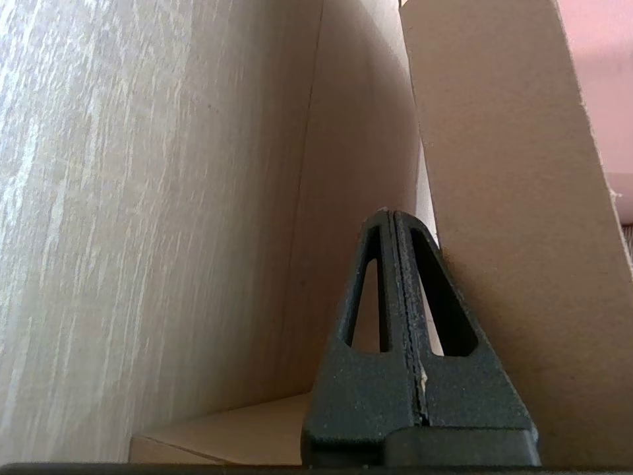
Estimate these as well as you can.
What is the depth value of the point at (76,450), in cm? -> 15.2 centimetres
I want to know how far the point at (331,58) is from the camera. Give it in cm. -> 29.4 centimetres
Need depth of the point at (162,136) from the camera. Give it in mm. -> 184 millimetres
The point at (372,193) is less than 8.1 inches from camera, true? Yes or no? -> No
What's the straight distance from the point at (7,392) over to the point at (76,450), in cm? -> 3.2 centimetres
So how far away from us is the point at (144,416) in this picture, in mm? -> 174 millimetres
